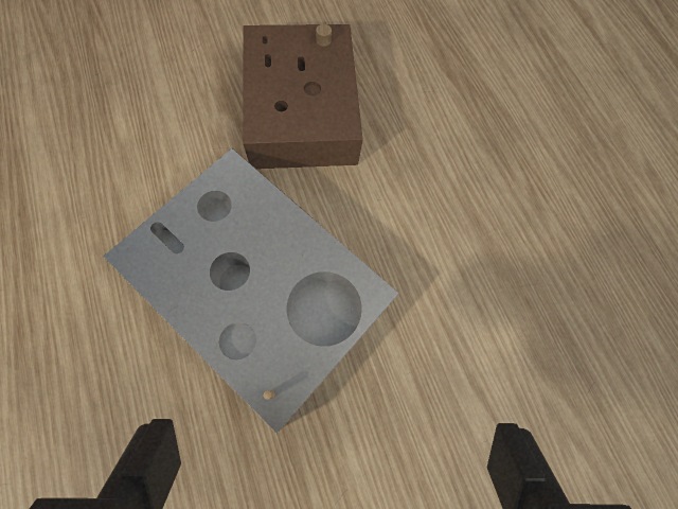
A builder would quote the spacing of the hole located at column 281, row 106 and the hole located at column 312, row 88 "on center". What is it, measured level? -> 27 mm.
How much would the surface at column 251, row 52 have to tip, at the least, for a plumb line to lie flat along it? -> 90 degrees.
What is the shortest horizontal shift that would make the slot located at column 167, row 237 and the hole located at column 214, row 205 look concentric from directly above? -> 35 mm.
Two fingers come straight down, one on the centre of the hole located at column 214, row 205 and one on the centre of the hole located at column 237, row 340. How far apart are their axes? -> 89 mm.
